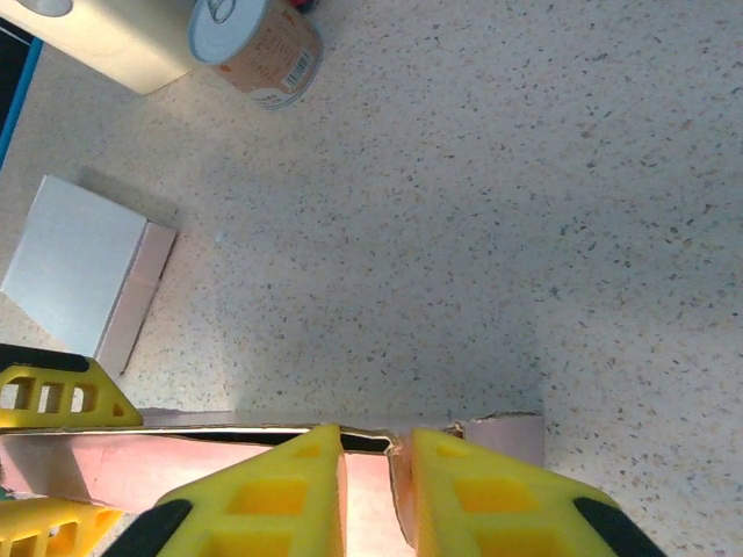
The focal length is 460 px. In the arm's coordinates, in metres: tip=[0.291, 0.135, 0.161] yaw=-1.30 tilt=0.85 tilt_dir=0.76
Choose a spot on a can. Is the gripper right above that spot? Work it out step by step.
Can: at (257, 40)
Where the gripper would land: (382, 451)
Error right in the picture ≈ -0.137 m
Error up in the picture ≈ 0.242 m
Picture right, in the arm's axes = (cos(yaw), sin(yaw)) = (cos(-1.30), sin(-1.30)) = (0.267, -0.964)
Picture up, in the arm's axes = (-sin(yaw), cos(yaw)) = (0.964, 0.267)
Move = error right × picture right + error up × picture up = -0.137 × (0.267, -0.964) + 0.242 × (0.964, 0.267) = (0.197, 0.197) m
Goal = tip + move = (0.291, 0.135) + (0.197, 0.197) = (0.488, 0.332) m
Length of the move = √(0.197² + 0.197²) = 0.279 m
Lined up (within 0.02 m)? 0.279 ≥ 0.02, so no
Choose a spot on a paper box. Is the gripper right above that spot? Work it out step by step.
Paper box: at (106, 465)
Where the gripper would land: (382, 451)
Error right in the picture ≈ -0.110 m
Error up in the picture ≈ -0.010 m
Picture right, in the arm's axes = (cos(yaw), sin(yaw)) = (cos(-1.30), sin(-1.30)) = (0.267, -0.964)
Picture up, in the arm's axes = (-sin(yaw), cos(yaw)) = (0.964, 0.267)
Move = error right × picture right + error up × picture up = -0.110 × (0.267, -0.964) + (-0.010) × (0.964, 0.267) = (-0.039, 0.103) m
Goal = tip + move = (0.291, 0.135) + (-0.039, 0.103) = (0.252, 0.238) m
Length of the move = √((-0.039)² + 0.103²) = 0.110 m
Lined up (within 0.02 m)? 0.110 ≥ 0.02, so no
